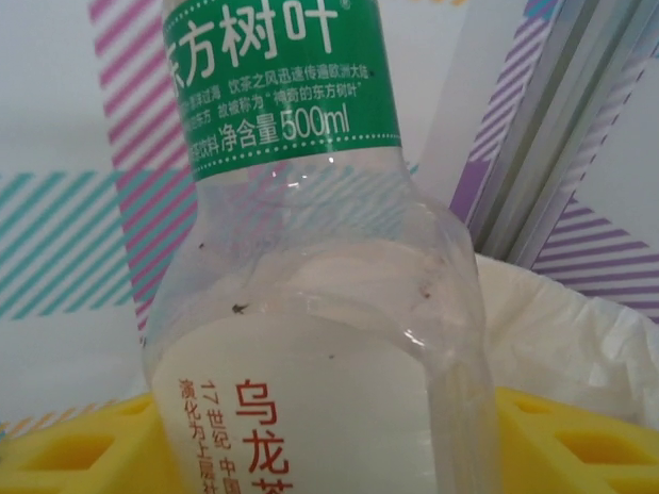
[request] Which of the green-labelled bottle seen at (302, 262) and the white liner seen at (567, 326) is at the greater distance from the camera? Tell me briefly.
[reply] the white liner
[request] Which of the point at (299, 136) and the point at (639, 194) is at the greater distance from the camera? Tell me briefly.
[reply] the point at (639, 194)
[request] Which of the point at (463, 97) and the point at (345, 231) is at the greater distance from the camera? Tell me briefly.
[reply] the point at (463, 97)
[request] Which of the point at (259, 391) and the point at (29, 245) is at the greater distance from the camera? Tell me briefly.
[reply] the point at (29, 245)
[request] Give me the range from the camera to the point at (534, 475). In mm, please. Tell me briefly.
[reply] 64 mm, roughly.
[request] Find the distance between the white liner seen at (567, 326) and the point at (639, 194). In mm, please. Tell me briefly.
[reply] roughly 87 mm
